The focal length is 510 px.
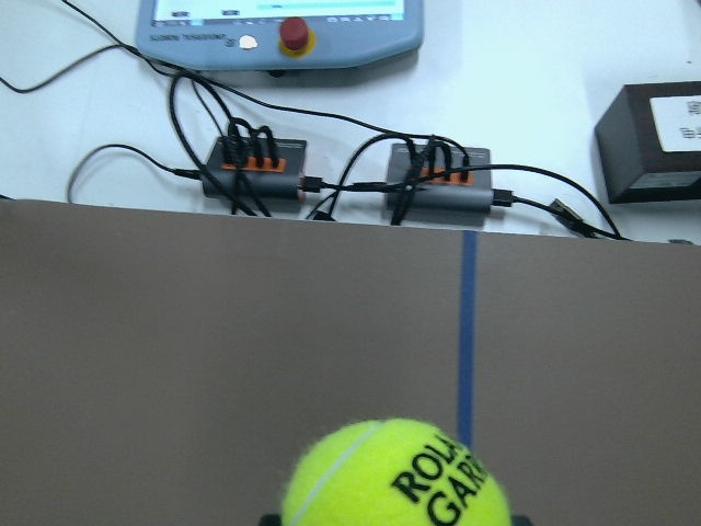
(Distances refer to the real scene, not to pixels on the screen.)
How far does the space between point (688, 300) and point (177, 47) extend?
504mm

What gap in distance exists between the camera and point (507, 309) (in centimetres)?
36.6

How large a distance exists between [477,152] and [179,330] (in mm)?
297

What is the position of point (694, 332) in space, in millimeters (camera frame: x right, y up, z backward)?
(233, -48, -341)

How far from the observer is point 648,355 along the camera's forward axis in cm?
34.3

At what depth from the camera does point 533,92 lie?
49.1cm

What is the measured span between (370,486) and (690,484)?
30.3cm

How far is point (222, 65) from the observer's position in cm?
50.5

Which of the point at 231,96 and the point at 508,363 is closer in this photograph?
the point at 508,363

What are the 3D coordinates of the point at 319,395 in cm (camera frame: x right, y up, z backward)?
(-2.3, -10.0, -37.6)

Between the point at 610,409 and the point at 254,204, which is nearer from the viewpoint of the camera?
the point at 610,409

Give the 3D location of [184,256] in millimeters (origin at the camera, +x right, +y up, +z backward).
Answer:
(-138, 3, -421)

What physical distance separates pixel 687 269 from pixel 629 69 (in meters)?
0.238

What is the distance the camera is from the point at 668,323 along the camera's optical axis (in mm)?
345

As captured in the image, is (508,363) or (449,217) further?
(449,217)

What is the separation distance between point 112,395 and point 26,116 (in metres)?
0.366

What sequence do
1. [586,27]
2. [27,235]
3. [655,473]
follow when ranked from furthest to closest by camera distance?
1. [586,27]
2. [27,235]
3. [655,473]

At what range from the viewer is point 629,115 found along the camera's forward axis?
0.396 metres

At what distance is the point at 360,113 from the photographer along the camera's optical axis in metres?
0.505

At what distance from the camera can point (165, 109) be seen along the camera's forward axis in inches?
21.29

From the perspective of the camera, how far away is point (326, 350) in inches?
15.06

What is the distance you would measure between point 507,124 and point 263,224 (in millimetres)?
250

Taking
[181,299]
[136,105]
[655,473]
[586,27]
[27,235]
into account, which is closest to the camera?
[655,473]
